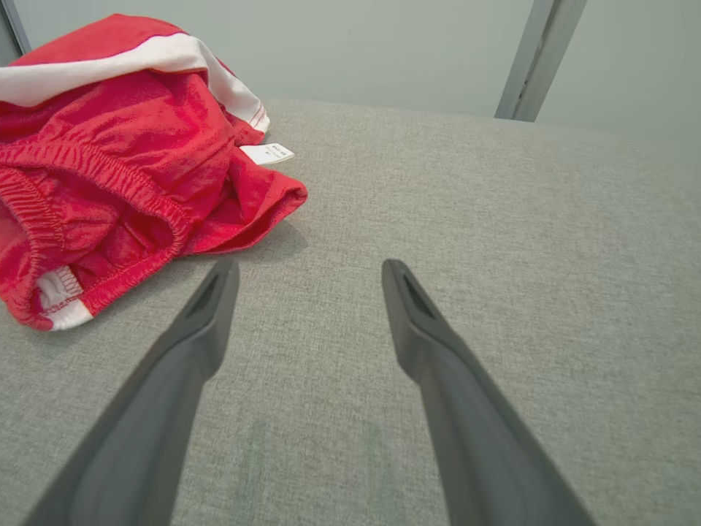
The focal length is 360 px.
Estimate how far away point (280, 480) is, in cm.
14.1
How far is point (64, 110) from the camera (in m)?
0.182
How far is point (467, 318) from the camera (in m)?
0.187
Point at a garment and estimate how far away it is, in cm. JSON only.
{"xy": [87, 168], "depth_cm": 17.2}
